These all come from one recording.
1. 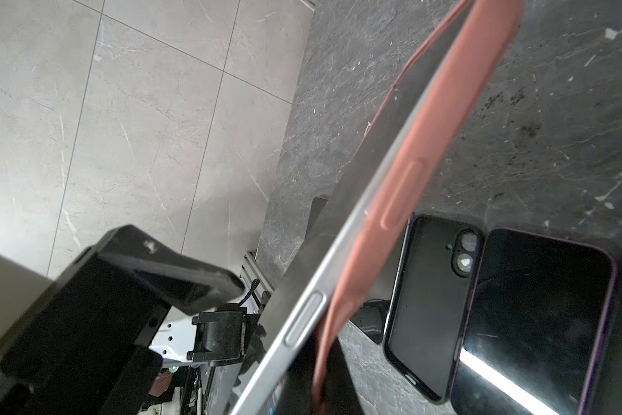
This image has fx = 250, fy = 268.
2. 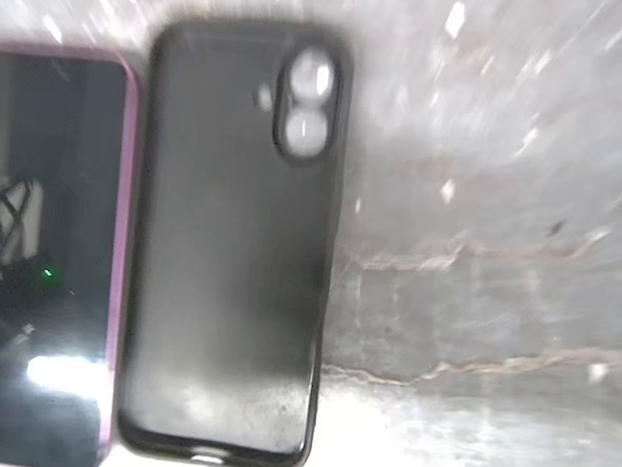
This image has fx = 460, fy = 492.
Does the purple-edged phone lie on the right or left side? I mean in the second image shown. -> left
